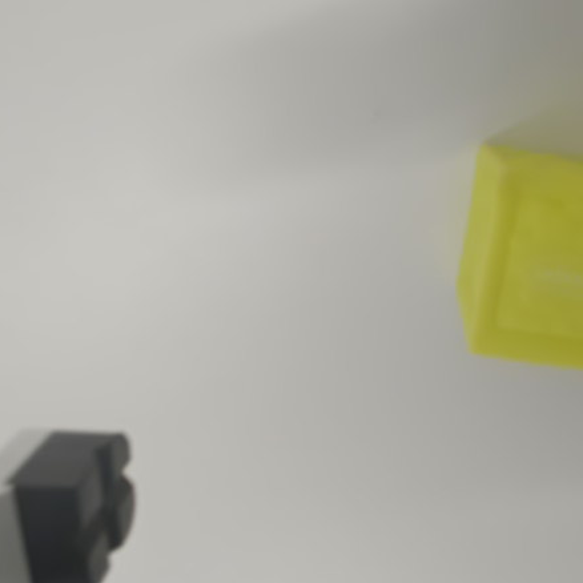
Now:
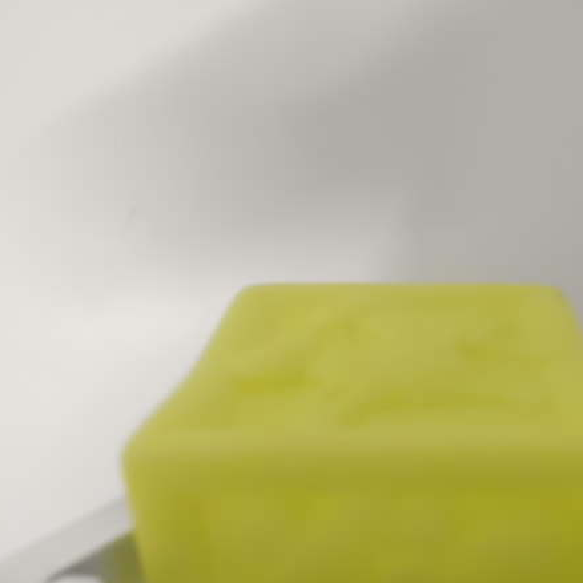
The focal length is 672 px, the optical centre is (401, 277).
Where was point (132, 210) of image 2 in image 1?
[382, 111]
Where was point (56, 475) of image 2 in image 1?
[284, 291]
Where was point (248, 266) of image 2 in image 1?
[449, 160]
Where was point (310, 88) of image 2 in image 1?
[519, 45]
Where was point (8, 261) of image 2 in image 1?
[290, 134]
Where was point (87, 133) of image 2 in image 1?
[365, 54]
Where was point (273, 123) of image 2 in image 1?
[489, 65]
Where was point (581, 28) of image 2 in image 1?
out of view
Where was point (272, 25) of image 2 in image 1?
[503, 1]
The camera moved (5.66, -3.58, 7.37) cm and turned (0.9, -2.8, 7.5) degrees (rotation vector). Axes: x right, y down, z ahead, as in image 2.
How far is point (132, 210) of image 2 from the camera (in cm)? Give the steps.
Match in image 1: (382, 111)
Lens distortion: small
Without the rotation = (382, 111) rotated by (-0.9, 2.8, -7.5) degrees = (394, 124)
Parallax in x = 394 − 132 = 262 px
Pixels from centre = 394 − 401 = -7 px
Depth = (focal length × move right − pixels from centre × move ahead) / parallax = (672 × 5.66 − (-7) × 7.37) / 262 = (3803.52 − (-51.59)) / 262 = 3855.11 / 262 = 14.7 cm
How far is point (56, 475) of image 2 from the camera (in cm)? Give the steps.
Match in image 1: (284, 291)
Lens distortion: small
Without the rotation = (284, 291) rotated by (-0.9, 2.8, -7.5) degrees = (321, 314)
Parallax in x = 321 − 56 = 265 px
Pixels from centre = 321 − 401 = -80 px
Depth = (focal length × move right − pixels from centre × move ahead) / parallax = (672 × 5.66 − (-80) × 7.37) / 265 = (3803.52 − (-589.6)) / 265 = 4393.12 / 265 = 16.6 cm
